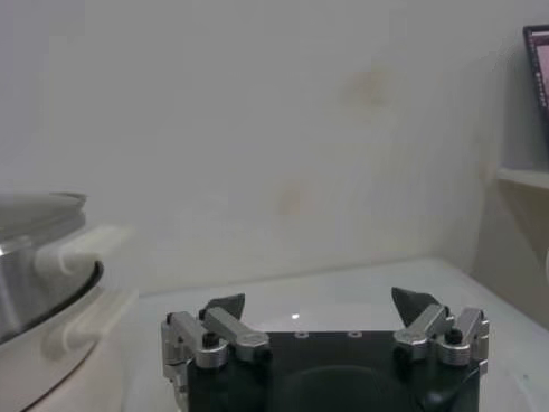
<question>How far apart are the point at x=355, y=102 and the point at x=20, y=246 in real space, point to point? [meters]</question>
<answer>approximately 0.531 m</answer>
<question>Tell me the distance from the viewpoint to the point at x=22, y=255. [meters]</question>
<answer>approximately 0.267 m</answer>
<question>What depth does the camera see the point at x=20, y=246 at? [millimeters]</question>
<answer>approximately 266 mm</answer>
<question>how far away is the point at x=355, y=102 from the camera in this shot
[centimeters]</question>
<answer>approximately 63.8 cm</answer>
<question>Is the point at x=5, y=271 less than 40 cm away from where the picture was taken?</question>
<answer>yes</answer>
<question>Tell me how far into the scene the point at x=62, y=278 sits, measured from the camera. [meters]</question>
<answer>approximately 0.292 m</answer>
